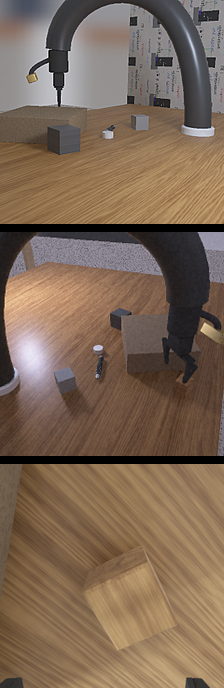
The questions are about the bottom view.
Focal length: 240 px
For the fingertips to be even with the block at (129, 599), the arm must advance 19 mm.
